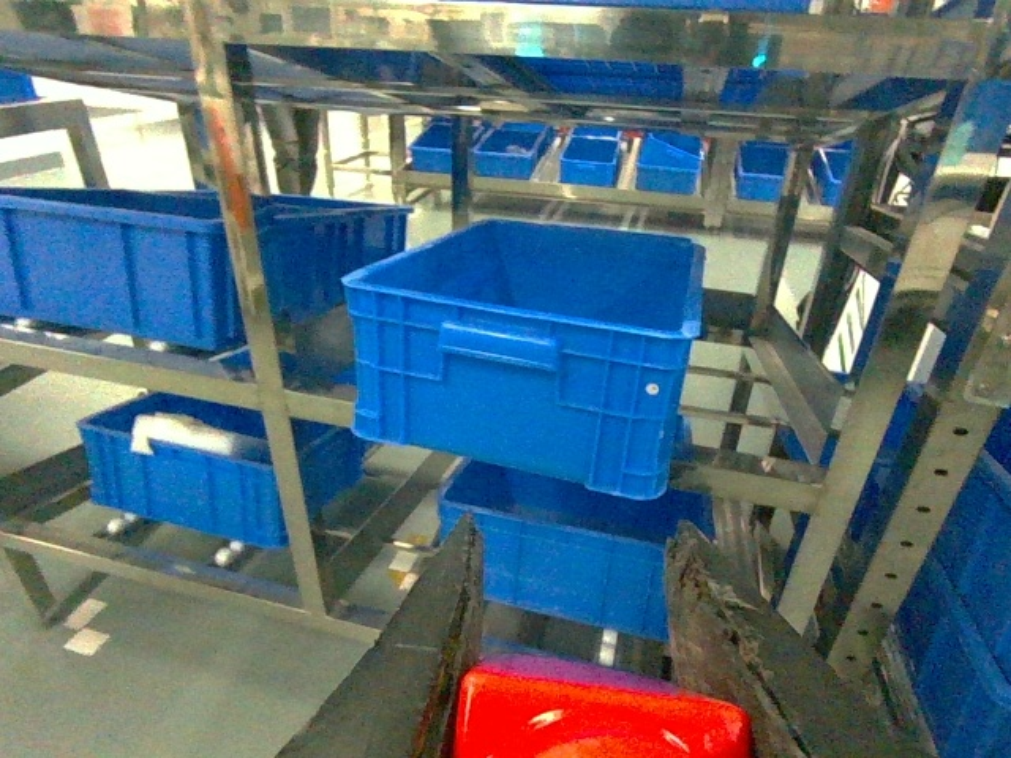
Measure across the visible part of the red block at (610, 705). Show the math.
Physical size ≈ 3.2 cm
Opposite edges: (457, 705), (735, 705)
Size in the image = 735 - 457 = 278 px
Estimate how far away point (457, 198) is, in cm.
136.6
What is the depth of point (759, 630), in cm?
7.2
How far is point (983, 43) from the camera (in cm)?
44.6
